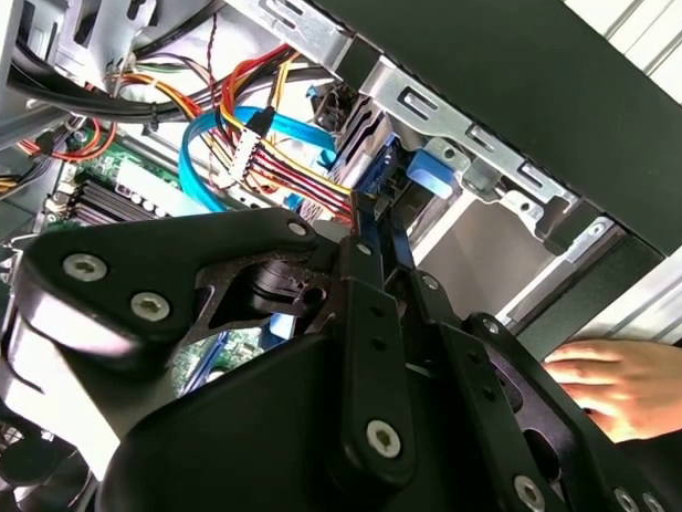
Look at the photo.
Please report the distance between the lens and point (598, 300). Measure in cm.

Around 16.1 centimeters.

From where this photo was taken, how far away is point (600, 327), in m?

Around 0.393 meters.

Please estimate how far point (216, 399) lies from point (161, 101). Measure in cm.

Around 24.7 centimeters.

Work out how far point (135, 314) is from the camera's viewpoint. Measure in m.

Around 0.068 meters.

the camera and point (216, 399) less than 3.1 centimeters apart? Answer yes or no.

No.

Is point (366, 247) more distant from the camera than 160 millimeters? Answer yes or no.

No.

